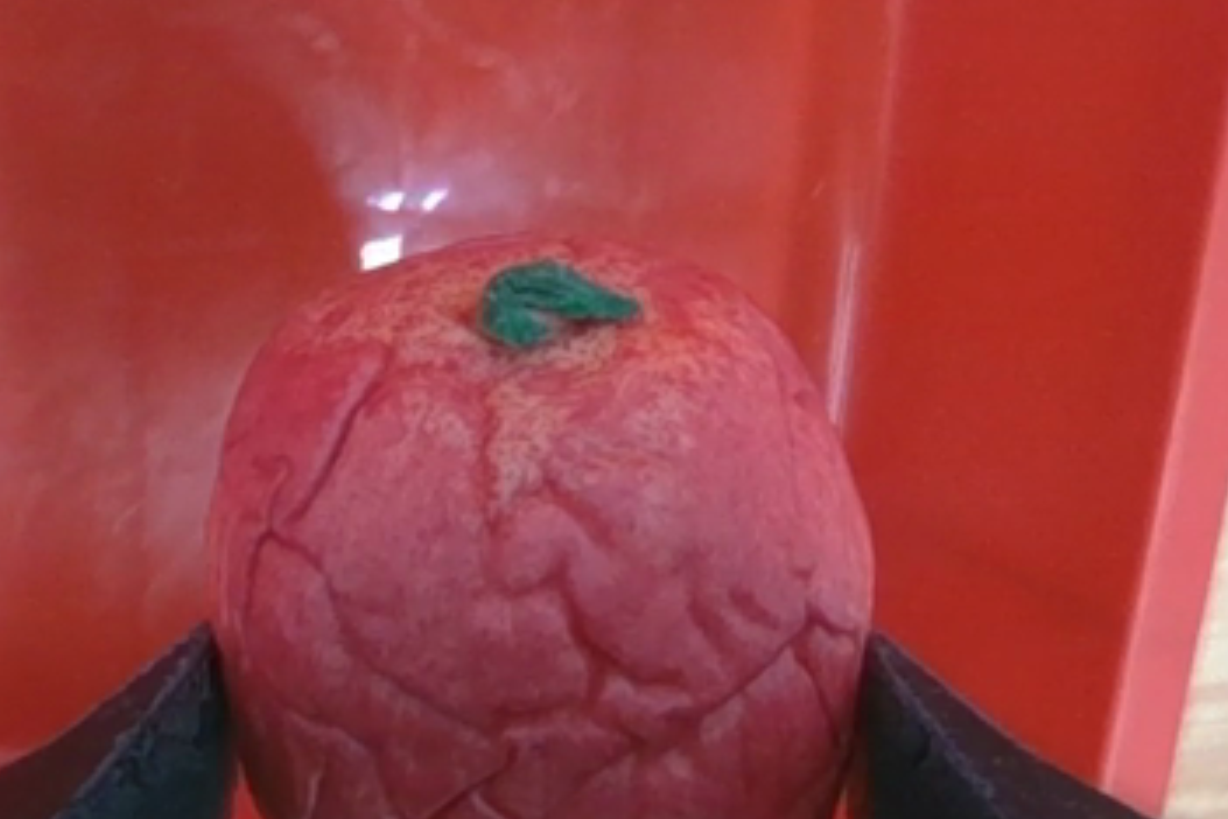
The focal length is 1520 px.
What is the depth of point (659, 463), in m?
0.119
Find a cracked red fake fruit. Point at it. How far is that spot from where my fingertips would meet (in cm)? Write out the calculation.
Where the fingertips would meet: pixel (544, 656), depth ≈ 14.9 cm
Cracked red fake fruit: pixel (540, 635), depth ≈ 11.7 cm
Forward = object depth − fingertip depth = 11.7 − 14.9 = -3.2 cm
Right of the fingertips ≈ 0.0 cm
Down from the fingertips ≈ -0.6 cm
Distance = √(forward² + right² + down²) = √((-3.2)² + 0.0² + (-0.6)²) = 3.3 cm
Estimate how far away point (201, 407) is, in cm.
23.2
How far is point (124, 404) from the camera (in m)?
0.228
